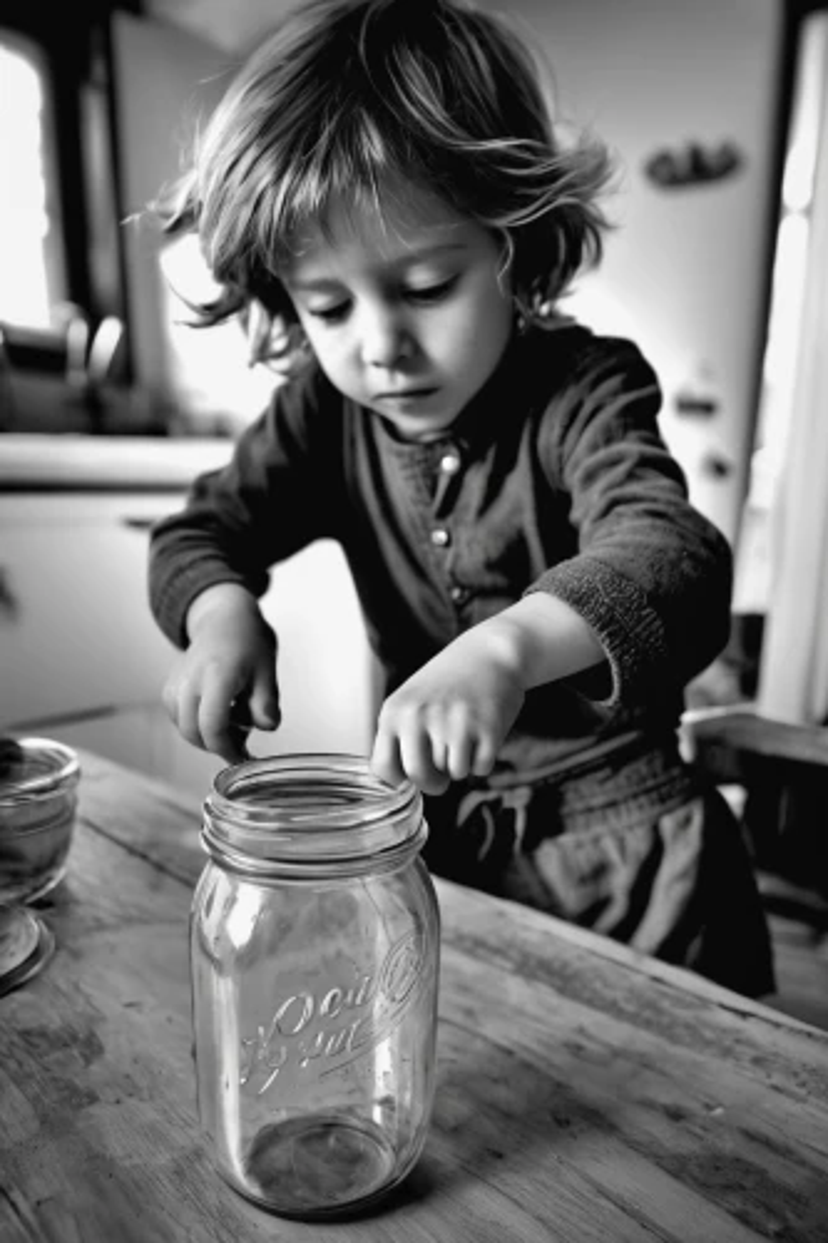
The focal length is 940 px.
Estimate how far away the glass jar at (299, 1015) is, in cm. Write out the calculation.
Endpoints: (308, 755), (308, 1217)
Real size ≈ 17.0 cm
Size in pixels = 1217 - 755 = 462 px
Distance from the camera = focal length · real size / size in pixels = 940 · 17.0 / 462 = 34.6 cm
